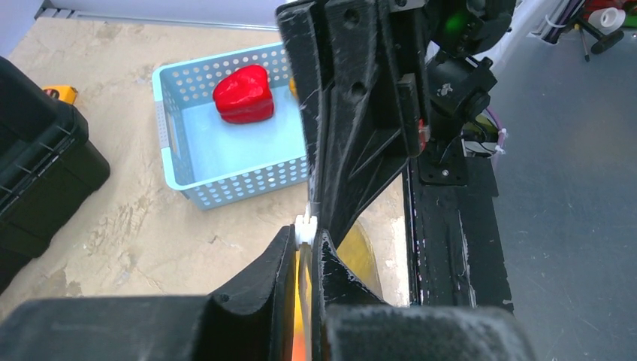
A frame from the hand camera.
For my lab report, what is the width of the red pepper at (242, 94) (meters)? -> Around 0.082 meters
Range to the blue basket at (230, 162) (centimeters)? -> Around 48.2 centimeters
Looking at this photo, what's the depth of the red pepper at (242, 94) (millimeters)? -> Around 474 millimeters
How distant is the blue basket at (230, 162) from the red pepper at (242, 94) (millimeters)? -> Around 100 millimeters
